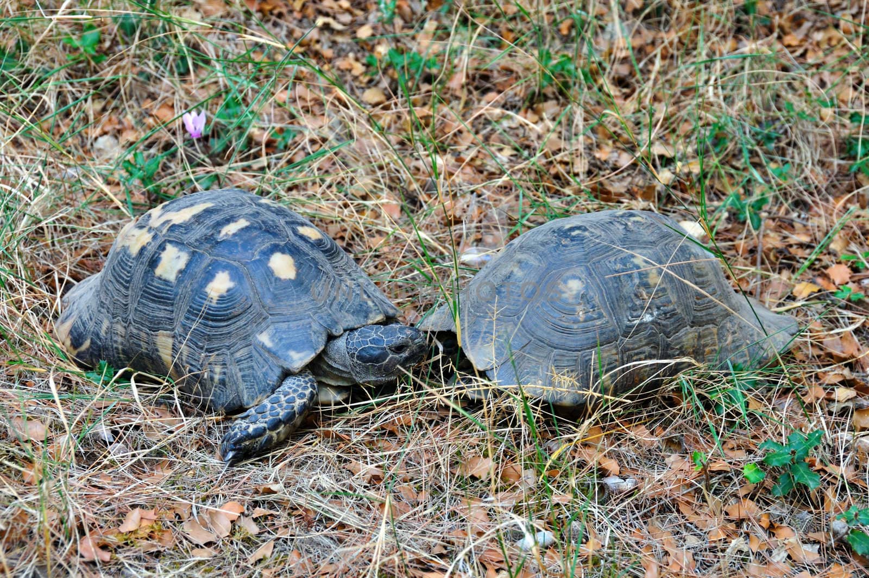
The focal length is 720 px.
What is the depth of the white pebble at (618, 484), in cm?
322.5
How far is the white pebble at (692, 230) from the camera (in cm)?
456.6
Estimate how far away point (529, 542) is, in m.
2.863
